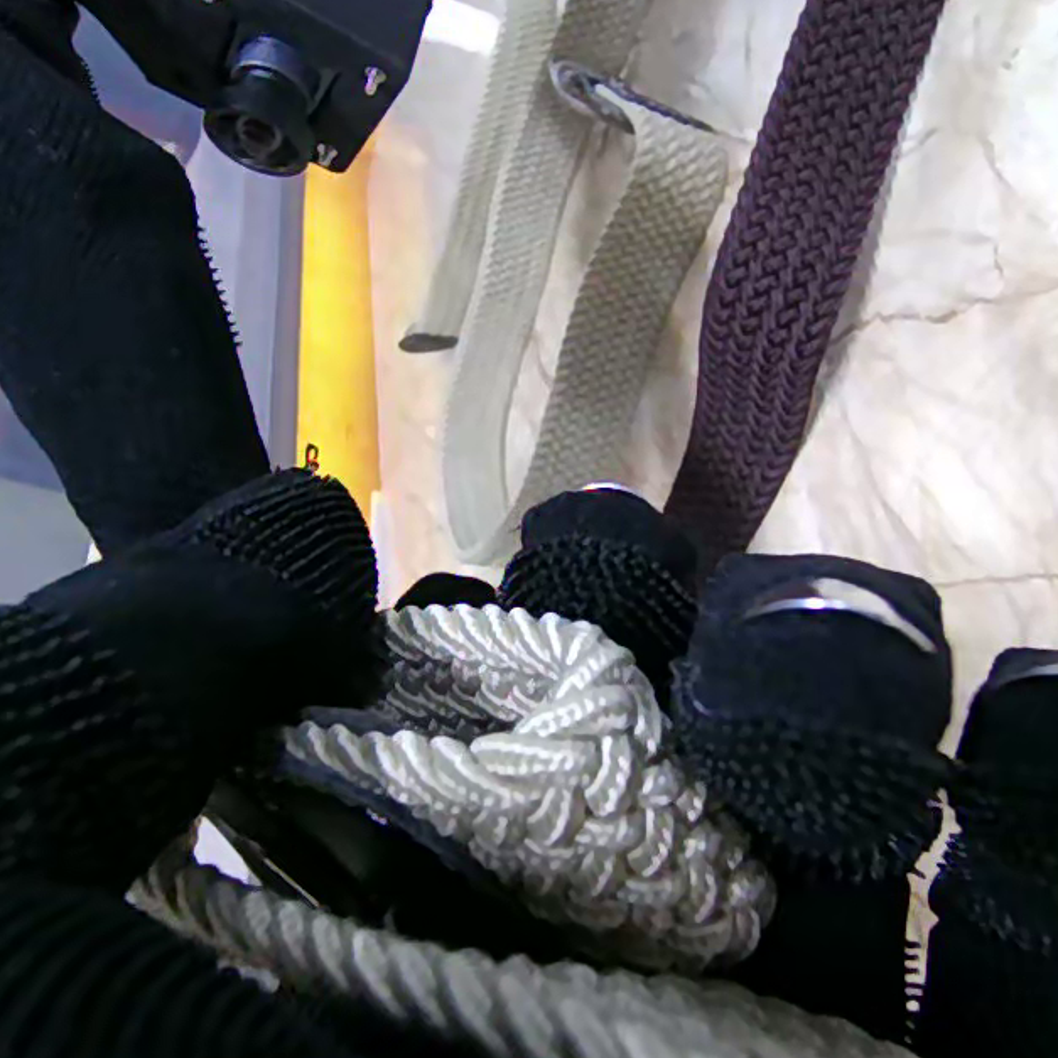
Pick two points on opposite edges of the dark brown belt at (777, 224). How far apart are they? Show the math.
Real span ≈ 3.0 cm
Edges: (734, 210), (857, 251)
Span in pixels = √((857 − 734)² + (251 − 210)²) = 130 px
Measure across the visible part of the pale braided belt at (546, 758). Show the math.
Real span ≈ 4.3 cm
Edges: (390, 656), (773, 906)
Span in pixels = √((773 − 390)² + (906 − 656)²) = 457 px
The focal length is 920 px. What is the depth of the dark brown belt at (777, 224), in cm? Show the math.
Depth = focal length × real span ÷ span in pixels = 920 × 3.0 ÷ 130 = 21.2 cm
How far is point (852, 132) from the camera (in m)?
0.214
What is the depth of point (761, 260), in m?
0.211
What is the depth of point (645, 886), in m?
0.076
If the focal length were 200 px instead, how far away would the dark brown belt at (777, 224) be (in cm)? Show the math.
Depth = focal length × real span ÷ span in pixels = 200 × 3.0 ÷ 130 = 4.6 cm
